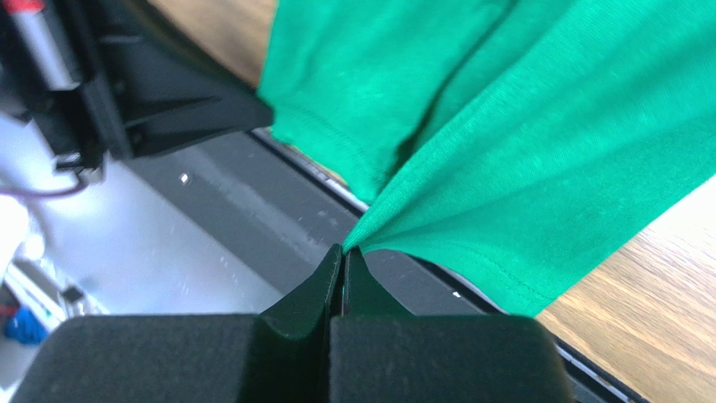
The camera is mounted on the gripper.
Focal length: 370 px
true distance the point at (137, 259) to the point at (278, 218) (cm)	26.9
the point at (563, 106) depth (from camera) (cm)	14.9
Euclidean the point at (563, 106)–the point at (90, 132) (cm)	20.8
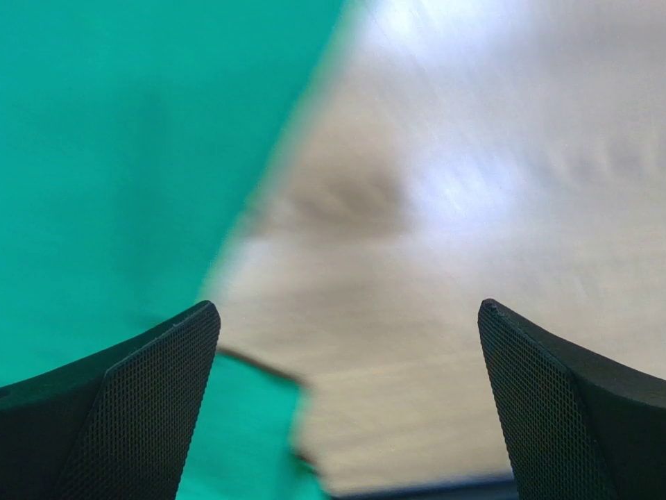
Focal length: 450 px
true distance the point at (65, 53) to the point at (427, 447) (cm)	26.6
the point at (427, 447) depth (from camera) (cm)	26.6
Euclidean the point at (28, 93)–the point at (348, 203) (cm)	13.6
